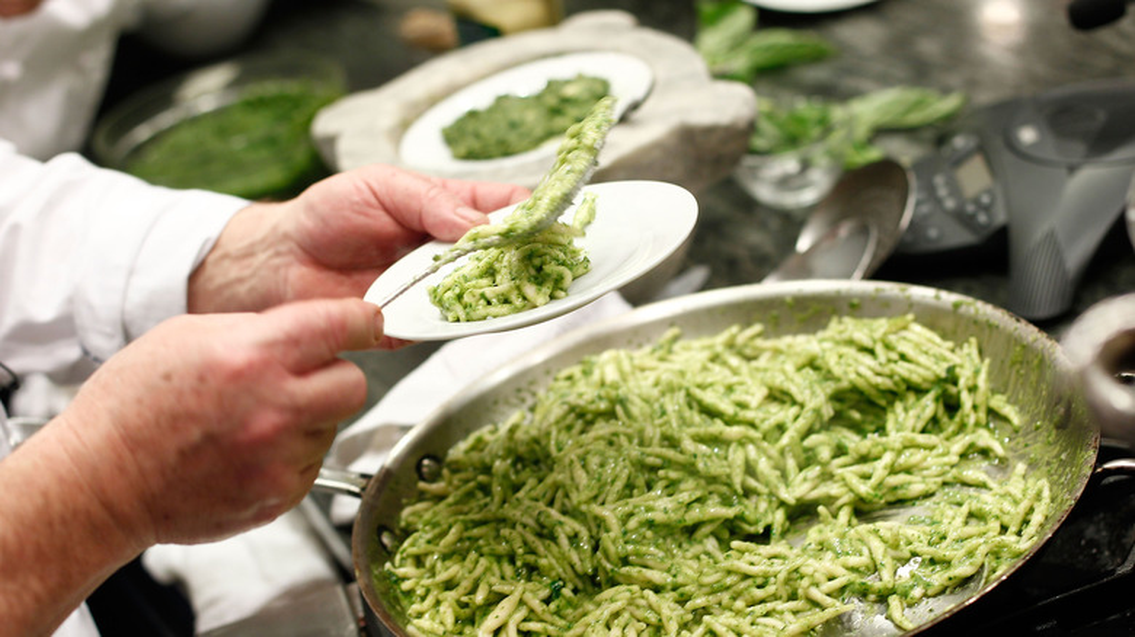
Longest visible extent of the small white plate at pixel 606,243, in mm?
approximately 162 millimetres
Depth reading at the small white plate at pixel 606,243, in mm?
approximately 595 millimetres
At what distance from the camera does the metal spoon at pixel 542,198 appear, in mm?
approximately 557 millimetres
